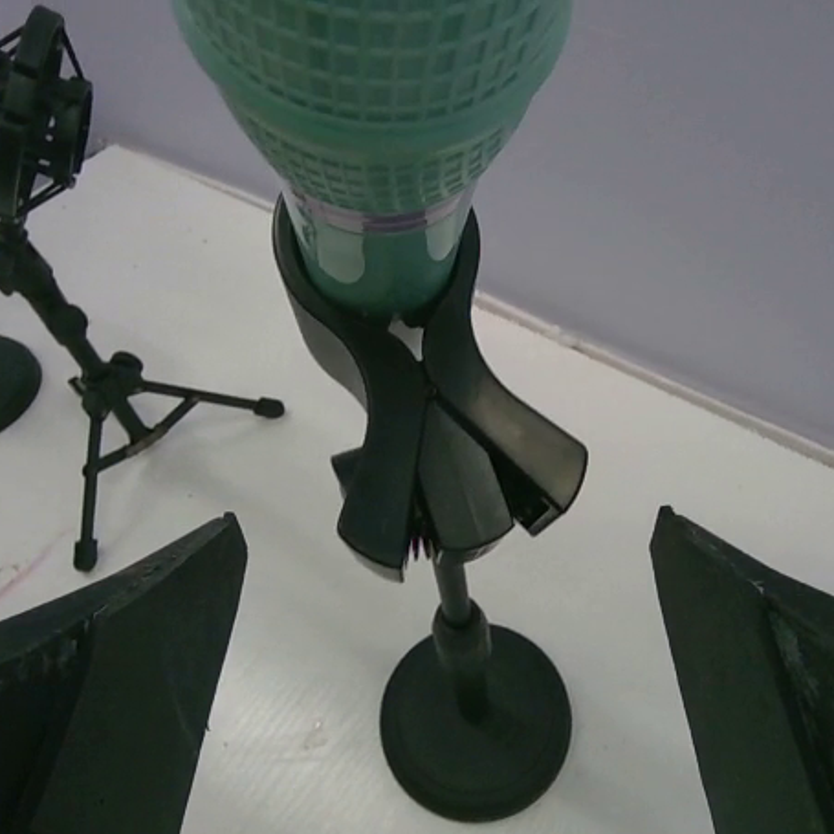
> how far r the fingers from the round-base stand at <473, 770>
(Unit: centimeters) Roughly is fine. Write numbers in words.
Twenty-nine centimetres
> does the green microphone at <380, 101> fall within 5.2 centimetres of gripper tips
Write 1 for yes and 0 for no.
0
